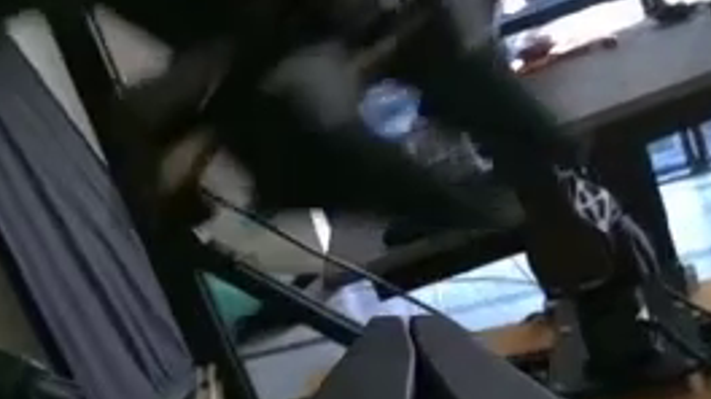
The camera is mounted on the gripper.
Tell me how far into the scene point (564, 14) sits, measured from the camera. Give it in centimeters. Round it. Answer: 328 cm
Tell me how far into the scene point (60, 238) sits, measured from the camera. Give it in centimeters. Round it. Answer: 309 cm
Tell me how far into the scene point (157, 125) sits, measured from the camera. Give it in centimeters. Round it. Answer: 25 cm
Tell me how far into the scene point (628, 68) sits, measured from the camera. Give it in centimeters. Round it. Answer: 124 cm
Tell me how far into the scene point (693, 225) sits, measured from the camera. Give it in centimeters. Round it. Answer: 303 cm
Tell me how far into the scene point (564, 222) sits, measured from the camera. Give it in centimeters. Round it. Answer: 67 cm
